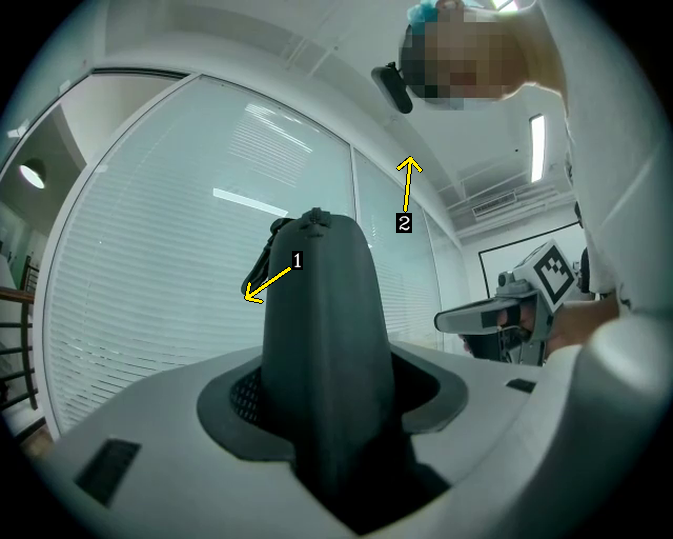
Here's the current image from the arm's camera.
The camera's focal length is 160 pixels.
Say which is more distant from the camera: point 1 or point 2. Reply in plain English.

Point 2 is further away.

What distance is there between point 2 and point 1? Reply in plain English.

Around 2.89 meters, point to point.

